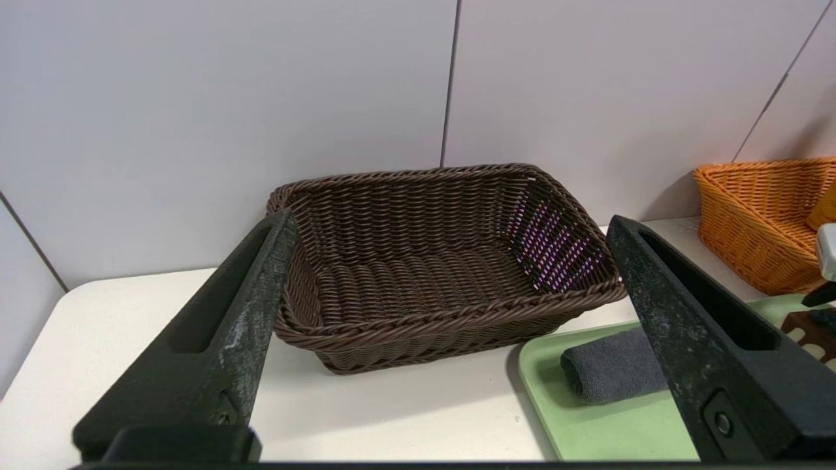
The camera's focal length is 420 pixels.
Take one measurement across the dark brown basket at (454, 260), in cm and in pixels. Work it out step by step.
Real span ~ 18.8 cm
Opposite edges: (431, 170), (456, 354)
Span in the image = sqrt((456 - 431)**2 + (354 - 170)**2) = 186 px
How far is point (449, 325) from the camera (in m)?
0.300
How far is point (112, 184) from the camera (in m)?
0.383
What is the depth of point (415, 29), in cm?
36.1
